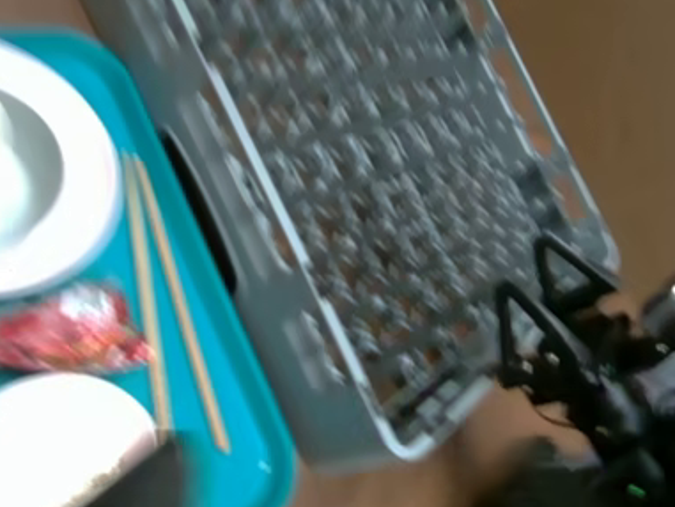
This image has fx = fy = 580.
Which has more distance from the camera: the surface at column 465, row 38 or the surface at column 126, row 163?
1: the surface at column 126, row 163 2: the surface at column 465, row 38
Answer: 2: the surface at column 465, row 38
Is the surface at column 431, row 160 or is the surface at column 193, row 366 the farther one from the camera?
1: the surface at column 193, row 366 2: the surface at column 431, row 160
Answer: 2: the surface at column 431, row 160
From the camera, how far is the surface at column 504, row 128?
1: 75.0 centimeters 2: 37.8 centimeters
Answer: 1: 75.0 centimeters
